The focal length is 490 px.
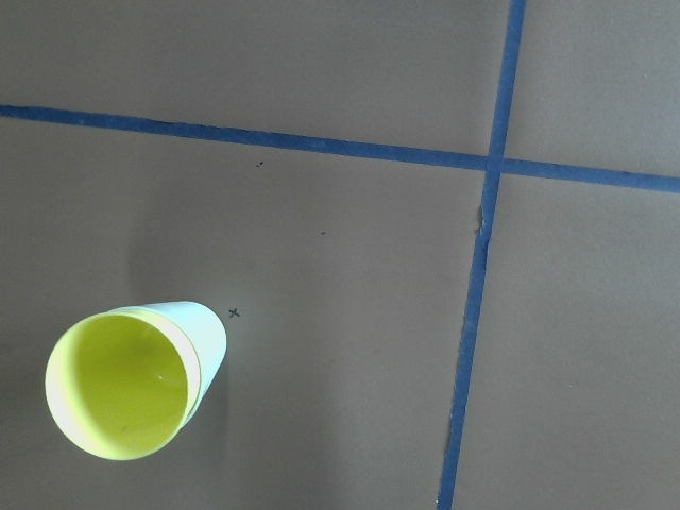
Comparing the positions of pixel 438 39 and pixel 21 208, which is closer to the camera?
pixel 438 39

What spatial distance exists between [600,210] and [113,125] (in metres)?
0.34

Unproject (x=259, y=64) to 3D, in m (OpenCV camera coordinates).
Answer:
(-0.055, -0.129, 0.334)

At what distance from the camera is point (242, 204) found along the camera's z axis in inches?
13.45

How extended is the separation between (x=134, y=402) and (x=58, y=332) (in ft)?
0.34

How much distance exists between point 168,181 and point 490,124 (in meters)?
0.22

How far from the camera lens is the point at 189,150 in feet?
1.12

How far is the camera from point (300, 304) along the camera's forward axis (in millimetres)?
344

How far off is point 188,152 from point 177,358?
0.14m

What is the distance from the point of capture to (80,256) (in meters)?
0.35

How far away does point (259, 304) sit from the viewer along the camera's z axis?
346mm

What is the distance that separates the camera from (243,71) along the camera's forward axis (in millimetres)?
335

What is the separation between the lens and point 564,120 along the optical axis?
1.073ft

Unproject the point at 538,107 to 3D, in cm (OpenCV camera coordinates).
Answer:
(13.1, -9.7, 32.7)

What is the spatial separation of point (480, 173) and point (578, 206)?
6.9cm

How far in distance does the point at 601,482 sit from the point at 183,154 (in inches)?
14.63

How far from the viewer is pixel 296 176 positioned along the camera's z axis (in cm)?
33.8

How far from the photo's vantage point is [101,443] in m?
0.25

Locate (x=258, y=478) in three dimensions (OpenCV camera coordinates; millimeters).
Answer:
(-60, 163, 355)
